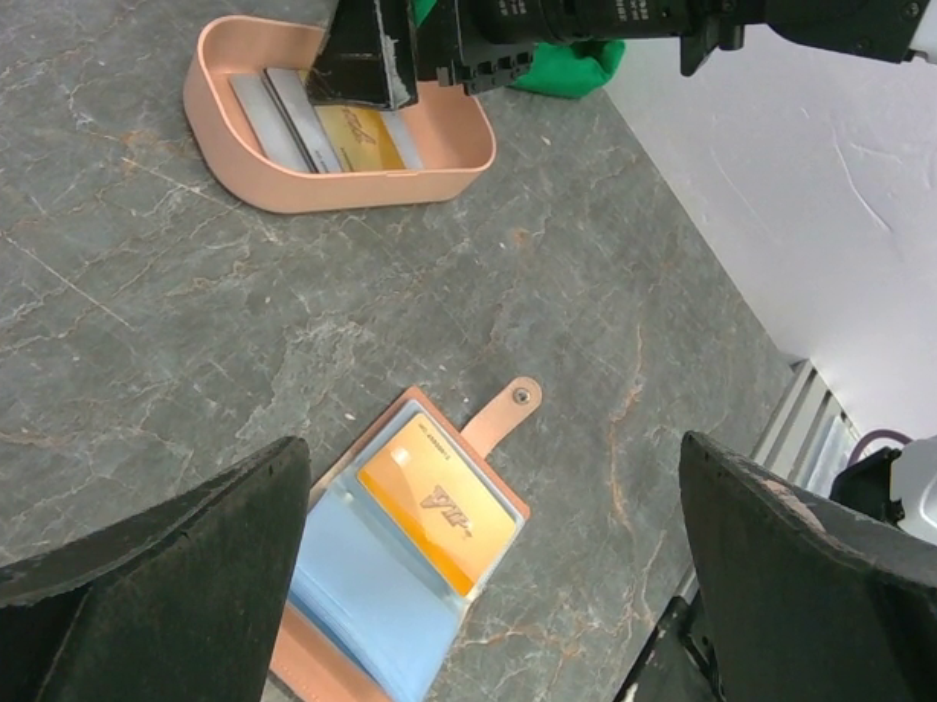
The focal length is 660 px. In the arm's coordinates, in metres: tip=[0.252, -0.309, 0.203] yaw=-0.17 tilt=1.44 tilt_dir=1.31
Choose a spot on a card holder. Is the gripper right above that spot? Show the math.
Card holder: at (353, 664)
Going straight down, the gripper lands at: (237, 596)
Offset right in the image ~ 0.047 m
Offset up in the image ~ -0.025 m
Image right, in the arm's axes = (cos(yaw), sin(yaw)) = (cos(-0.17), sin(-0.17)) = (0.986, -0.169)
Image up, in the arm's axes = (-sin(yaw), cos(yaw)) = (0.169, 0.986)
Move = offset right * image right + offset up * image up = 0.047 * (0.986, -0.169) + (-0.025) * (0.169, 0.986) = (0.042, -0.033) m
Goal = tip + move = (0.252, -0.309) + (0.042, -0.033) = (0.294, -0.342) m
Distance to move = sqrt(0.042**2 + (-0.033)**2) = 0.053 m
Lined up (within 0.02 m)? 0.053 >= 0.02, so no
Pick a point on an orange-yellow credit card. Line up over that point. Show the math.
Orange-yellow credit card: at (425, 487)
Going straight down, the gripper lands at: (237, 596)
Offset right in the image ~ 0.080 m
Offset up in the image ~ 0.061 m
Image right, in the arm's axes = (cos(yaw), sin(yaw)) = (cos(-0.17), sin(-0.17)) = (0.986, -0.169)
Image up, in the arm's axes = (-sin(yaw), cos(yaw)) = (0.169, 0.986)
Move = offset right * image right + offset up * image up = 0.080 * (0.986, -0.169) + 0.061 * (0.169, 0.986) = (0.089, 0.047) m
Goal = tip + move = (0.252, -0.309) + (0.089, 0.047) = (0.341, -0.262) m
Distance to move = sqrt(0.089**2 + 0.047**2) = 0.101 m
Lined up before the move (within 0.02 m)? 0.101 >= 0.02, so no
